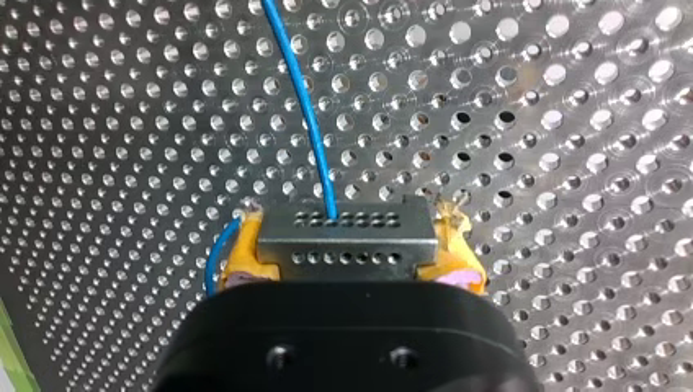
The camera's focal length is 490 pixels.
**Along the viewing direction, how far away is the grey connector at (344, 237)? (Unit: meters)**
0.122m

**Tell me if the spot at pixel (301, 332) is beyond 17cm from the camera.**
no

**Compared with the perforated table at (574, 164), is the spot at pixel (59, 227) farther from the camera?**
yes

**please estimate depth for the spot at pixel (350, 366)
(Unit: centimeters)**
7.4cm

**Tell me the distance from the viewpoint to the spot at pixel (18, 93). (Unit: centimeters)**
36.4cm

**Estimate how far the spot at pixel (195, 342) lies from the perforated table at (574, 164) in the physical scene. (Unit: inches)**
8.7in

